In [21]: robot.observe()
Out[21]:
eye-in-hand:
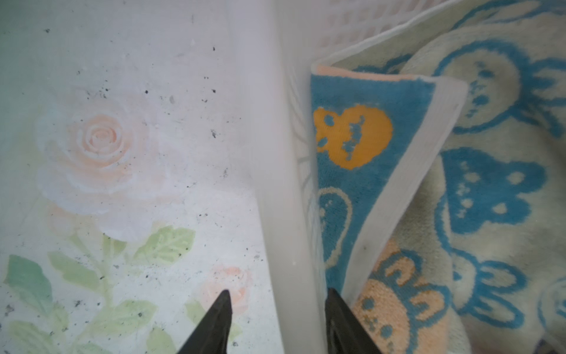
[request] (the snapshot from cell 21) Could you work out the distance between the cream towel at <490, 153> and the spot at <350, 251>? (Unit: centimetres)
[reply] approx. 9.9 cm
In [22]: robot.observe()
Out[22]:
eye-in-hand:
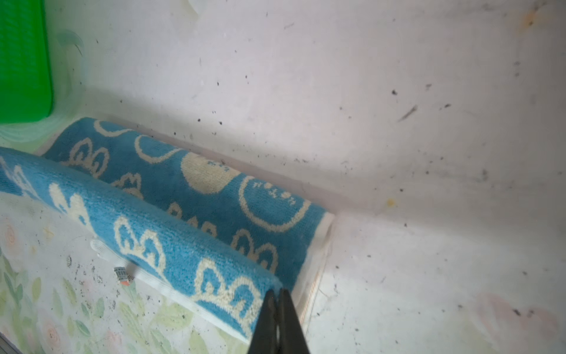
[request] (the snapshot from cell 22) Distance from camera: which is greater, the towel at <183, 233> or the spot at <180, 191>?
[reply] the spot at <180, 191>
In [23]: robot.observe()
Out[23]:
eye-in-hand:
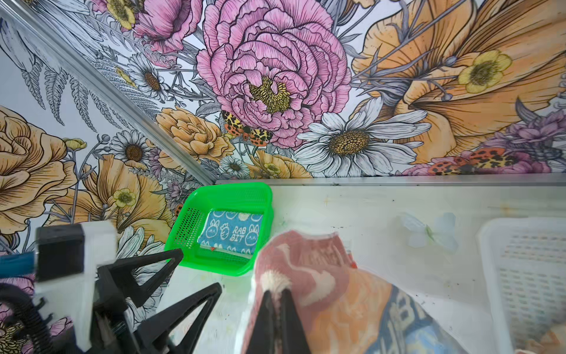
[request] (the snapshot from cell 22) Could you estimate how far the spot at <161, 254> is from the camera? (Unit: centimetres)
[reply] approx. 11.5 cm
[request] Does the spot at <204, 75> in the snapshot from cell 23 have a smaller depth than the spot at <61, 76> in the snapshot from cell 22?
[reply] no
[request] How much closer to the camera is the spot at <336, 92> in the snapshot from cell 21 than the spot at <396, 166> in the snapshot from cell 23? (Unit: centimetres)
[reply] 42.2 cm
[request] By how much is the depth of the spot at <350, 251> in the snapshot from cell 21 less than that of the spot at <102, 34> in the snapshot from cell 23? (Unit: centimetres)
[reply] 35.4 cm
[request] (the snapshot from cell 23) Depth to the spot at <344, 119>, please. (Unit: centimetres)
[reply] approx. 46.1 cm
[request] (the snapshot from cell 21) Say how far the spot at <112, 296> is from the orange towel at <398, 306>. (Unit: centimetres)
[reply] approx. 22.0 cm
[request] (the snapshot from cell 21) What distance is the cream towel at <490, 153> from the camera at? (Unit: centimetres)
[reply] approx. 11.5 cm
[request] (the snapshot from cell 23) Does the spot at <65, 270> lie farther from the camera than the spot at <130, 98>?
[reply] no
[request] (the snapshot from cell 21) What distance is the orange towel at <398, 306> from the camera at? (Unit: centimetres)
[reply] approx. 11.5 cm
